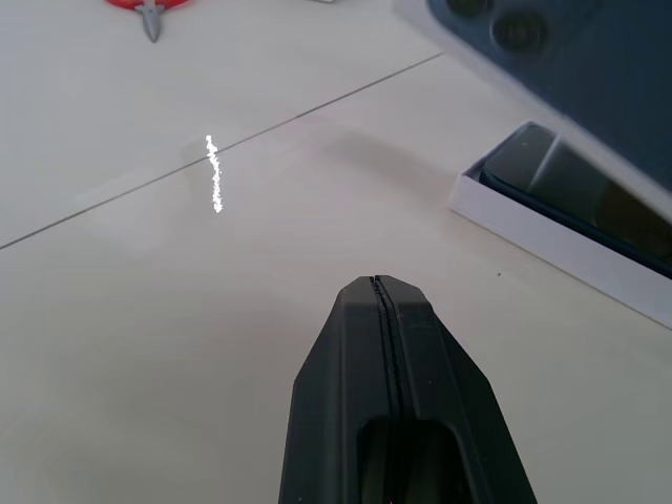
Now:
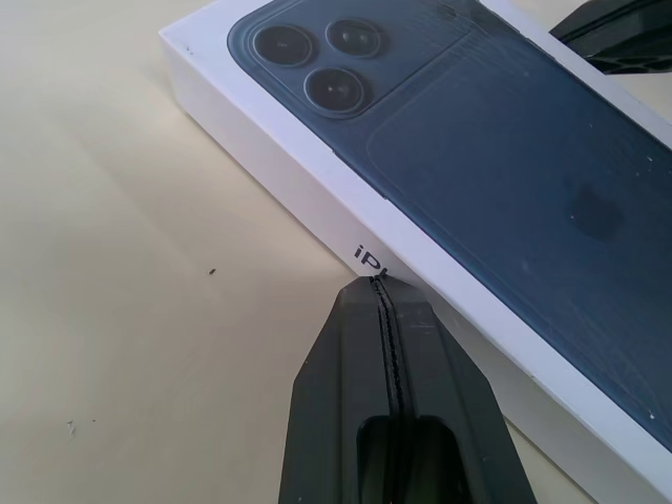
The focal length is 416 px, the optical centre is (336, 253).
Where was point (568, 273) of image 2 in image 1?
out of view
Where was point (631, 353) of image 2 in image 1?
out of view
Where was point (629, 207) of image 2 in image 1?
out of view
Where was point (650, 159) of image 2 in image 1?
out of view
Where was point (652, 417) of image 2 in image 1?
out of view
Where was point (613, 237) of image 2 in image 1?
out of view
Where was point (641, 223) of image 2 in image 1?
out of view
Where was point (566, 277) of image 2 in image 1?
out of view
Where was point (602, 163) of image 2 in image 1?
out of view
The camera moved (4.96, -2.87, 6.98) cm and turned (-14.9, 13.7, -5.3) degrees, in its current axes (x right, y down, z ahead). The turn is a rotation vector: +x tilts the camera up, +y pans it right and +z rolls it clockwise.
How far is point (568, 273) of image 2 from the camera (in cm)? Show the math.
In image 1: out of view, so can't triangulate
Depth by eye ~ 9.0 cm
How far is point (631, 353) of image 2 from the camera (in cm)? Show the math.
In image 1: out of view, so can't triangulate
Depth by eye ~ 8.5 cm
